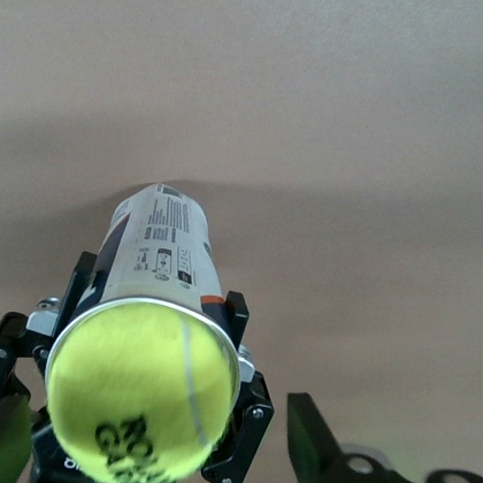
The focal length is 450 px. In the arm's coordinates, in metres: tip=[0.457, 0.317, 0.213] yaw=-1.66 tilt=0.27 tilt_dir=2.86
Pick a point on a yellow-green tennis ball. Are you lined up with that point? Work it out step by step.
Yellow-green tennis ball: at (140, 378)
Spot straight below the gripper: (158, 401)
Gap right in the image ≈ -0.005 m
Gap up in the image ≈ 0.014 m
Image right, in the arm's axes = (cos(yaw), sin(yaw)) = (cos(-1.66), sin(-1.66)) = (-0.089, -0.996)
Image up, in the arm's axes = (-sin(yaw), cos(yaw)) = (0.996, -0.089)
Move = gap right × image right + gap up × image up = -0.005 × (-0.089, -0.996) + 0.014 × (0.996, -0.089) = (0.014, 0.004) m
New position = tip + move = (0.457, 0.317) + (0.014, 0.004) = (0.471, 0.321) m
Length of the move = √(0.014² + 0.004²) = 0.015 m
Lined up (within 0.02 m)? 0.015 < 0.02, so yes
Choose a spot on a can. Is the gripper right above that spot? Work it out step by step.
Can: at (155, 258)
Spot straight below the gripper: (158, 401)
Gap right in the image ≈ -0.004 m
Gap up in the image ≈ 0.037 m
Image right, in the arm's axes = (cos(yaw), sin(yaw)) = (cos(-1.66), sin(-1.66)) = (-0.089, -0.996)
Image up, in the arm's axes = (-sin(yaw), cos(yaw)) = (0.996, -0.089)
Move = gap right × image right + gap up × image up = -0.004 × (-0.089, -0.996) + 0.037 × (0.996, -0.089) = (0.037, 0.001) m
New position = tip + move = (0.457, 0.317) + (0.037, 0.001) = (0.494, 0.318) m
Length of the move = √(0.037² + 0.001²) = 0.037 m
Lined up (within 0.02 m)? 0.037 ≥ 0.02, so no
